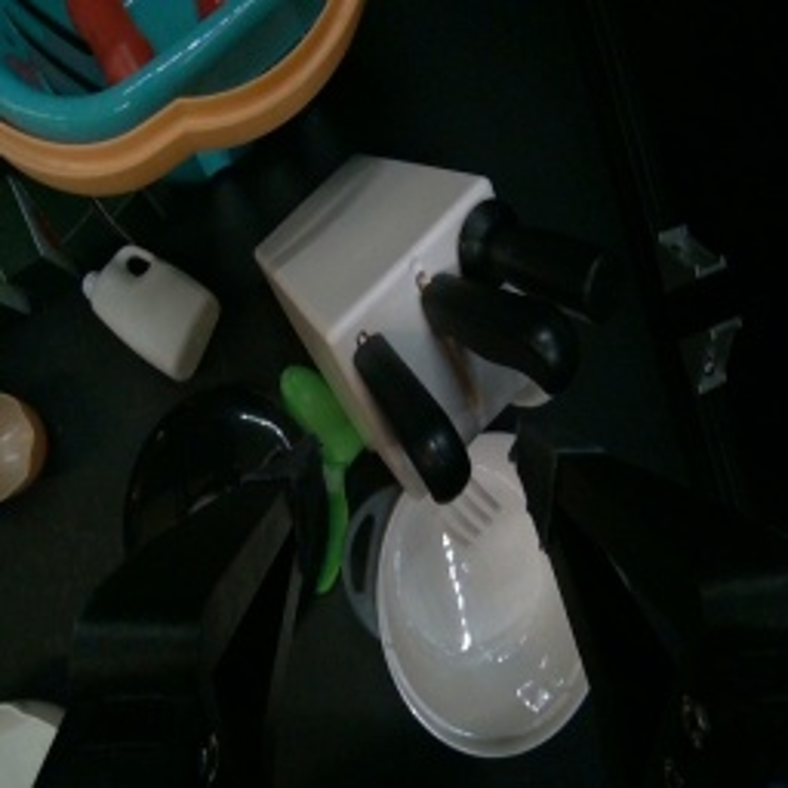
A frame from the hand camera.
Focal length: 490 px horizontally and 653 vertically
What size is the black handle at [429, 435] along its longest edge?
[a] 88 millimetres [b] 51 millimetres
[b] 51 millimetres
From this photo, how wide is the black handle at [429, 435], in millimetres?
14 millimetres
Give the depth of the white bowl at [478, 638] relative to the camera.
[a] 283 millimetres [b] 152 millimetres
[a] 283 millimetres
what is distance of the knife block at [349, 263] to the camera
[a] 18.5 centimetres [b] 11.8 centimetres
[a] 18.5 centimetres
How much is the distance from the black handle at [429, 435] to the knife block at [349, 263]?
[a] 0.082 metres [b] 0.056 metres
[a] 0.082 metres
